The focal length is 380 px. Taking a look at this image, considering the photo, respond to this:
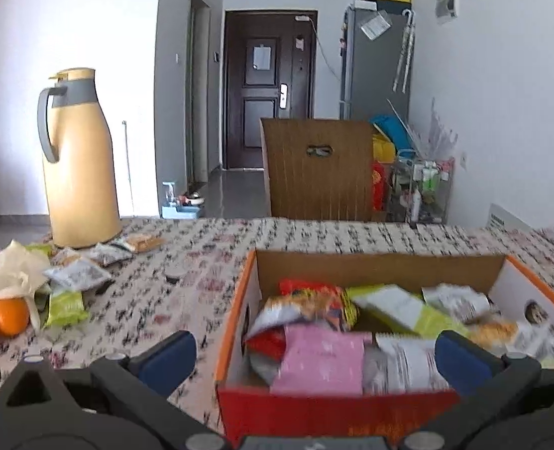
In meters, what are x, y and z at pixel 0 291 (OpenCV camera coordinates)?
(-0.322, 0.070, 0.342)

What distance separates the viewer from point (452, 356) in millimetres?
112

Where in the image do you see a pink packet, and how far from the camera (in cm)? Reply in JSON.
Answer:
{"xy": [318, 365], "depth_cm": 26.0}

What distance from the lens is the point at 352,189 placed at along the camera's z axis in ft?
4.12

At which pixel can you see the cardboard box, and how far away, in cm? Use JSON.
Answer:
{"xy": [424, 267], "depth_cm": 41.8}

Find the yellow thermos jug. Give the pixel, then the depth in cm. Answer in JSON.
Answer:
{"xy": [80, 161], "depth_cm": 56.3}

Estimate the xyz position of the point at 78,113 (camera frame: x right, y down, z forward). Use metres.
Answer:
(-0.336, -0.187, 0.547)

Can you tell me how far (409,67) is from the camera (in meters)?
2.76

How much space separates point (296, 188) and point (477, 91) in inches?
45.91

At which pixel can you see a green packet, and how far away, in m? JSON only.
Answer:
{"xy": [65, 307], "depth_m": 0.386}

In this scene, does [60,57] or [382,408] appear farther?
[60,57]

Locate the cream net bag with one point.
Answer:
(14, 271)

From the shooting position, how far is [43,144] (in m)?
0.51

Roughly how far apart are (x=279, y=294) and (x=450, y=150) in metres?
1.93

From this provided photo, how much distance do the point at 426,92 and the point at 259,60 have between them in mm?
2631

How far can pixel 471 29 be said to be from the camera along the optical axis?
5.289 feet

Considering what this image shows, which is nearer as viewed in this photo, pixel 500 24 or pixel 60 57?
pixel 500 24

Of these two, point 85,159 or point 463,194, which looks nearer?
point 85,159

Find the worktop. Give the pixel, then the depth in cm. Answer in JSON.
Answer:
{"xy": [172, 307], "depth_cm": 43.2}

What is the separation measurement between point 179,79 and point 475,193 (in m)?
2.57

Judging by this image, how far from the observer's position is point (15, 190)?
278.7cm

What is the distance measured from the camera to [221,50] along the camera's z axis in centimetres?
435.4

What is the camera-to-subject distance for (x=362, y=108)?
2925 millimetres
